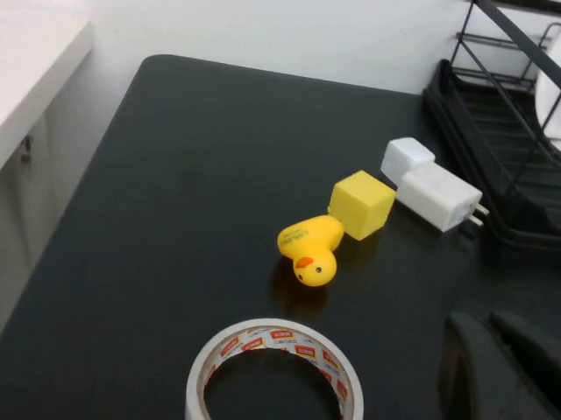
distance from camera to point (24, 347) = 12 in
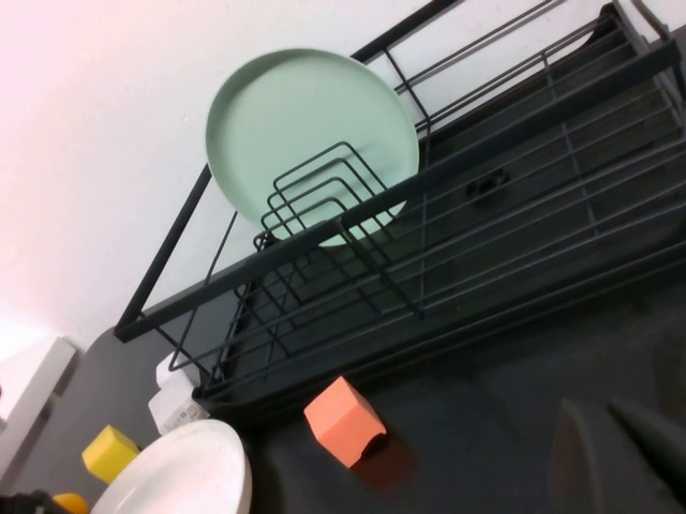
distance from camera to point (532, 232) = 19 in
